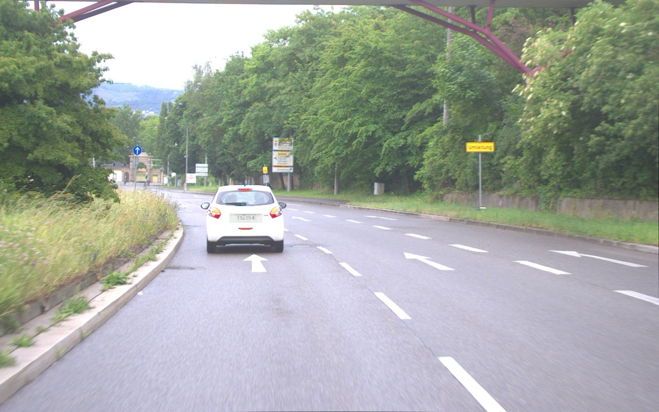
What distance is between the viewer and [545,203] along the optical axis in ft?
134

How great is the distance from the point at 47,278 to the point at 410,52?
6176cm

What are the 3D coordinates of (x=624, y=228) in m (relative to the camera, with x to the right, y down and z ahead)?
(6.97, 0.62, 27.62)

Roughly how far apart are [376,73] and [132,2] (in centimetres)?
2910

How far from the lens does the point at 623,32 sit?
97.8ft

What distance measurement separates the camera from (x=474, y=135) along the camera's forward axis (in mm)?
50013

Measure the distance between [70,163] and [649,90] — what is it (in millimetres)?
13360

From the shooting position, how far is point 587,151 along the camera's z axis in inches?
1327

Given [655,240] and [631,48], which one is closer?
[655,240]

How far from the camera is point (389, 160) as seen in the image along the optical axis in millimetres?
70374

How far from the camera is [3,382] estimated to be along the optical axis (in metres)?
8.29

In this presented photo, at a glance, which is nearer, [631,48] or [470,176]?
[631,48]

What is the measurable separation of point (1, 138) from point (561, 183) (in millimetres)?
22194

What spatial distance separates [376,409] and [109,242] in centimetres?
1032

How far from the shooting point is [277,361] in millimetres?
10156

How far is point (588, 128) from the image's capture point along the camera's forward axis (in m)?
33.2

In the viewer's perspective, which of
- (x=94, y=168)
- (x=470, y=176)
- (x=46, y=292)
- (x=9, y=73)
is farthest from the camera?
(x=470, y=176)

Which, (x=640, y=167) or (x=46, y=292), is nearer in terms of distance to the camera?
(x=46, y=292)

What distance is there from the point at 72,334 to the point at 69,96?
12348 mm

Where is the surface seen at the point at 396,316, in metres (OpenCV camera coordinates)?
(0.80, 1.30, 13.43)

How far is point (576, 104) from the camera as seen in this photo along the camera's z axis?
3102 centimetres

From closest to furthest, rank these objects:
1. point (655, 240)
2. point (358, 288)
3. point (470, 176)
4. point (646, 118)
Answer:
point (358, 288) → point (655, 240) → point (646, 118) → point (470, 176)

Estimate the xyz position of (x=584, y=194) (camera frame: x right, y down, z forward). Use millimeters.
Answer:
(7997, -217, 36546)
